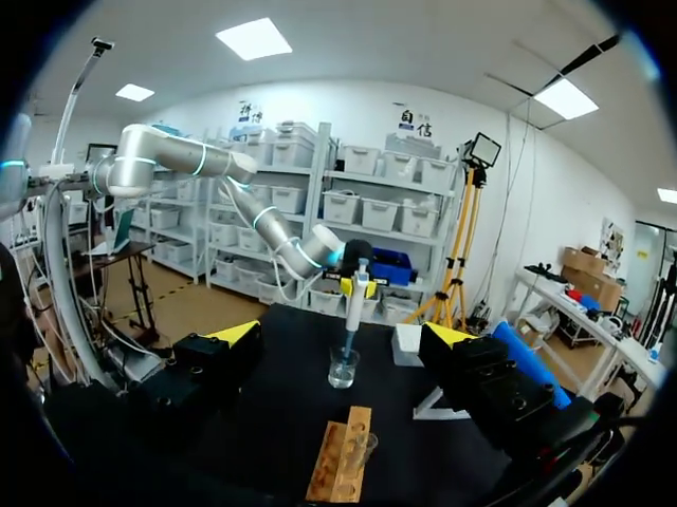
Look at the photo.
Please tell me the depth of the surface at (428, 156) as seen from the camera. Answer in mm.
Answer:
about 2078mm
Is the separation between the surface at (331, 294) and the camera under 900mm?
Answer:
no
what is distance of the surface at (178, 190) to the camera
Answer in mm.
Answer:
about 2061mm
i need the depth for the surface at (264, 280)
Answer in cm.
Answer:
about 201.0cm
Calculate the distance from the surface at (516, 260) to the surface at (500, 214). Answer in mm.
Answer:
about 632mm
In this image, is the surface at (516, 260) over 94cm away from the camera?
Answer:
yes
